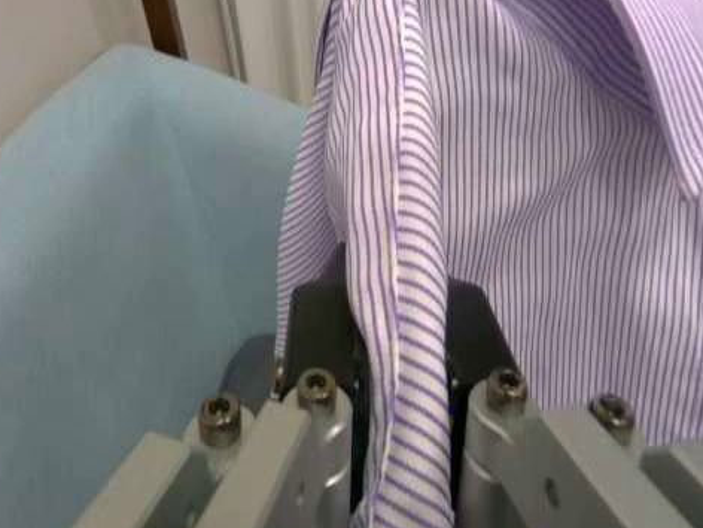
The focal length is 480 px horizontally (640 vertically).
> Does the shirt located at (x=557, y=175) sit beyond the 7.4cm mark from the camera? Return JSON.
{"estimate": true}
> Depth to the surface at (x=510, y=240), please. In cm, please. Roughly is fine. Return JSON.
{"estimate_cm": 18}
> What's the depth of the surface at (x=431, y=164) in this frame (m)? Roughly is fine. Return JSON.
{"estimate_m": 0.12}
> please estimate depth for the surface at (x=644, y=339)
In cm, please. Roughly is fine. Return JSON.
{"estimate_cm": 17}
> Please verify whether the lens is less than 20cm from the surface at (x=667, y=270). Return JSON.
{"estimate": true}
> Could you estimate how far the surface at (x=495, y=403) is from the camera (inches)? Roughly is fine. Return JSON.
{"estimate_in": 4}
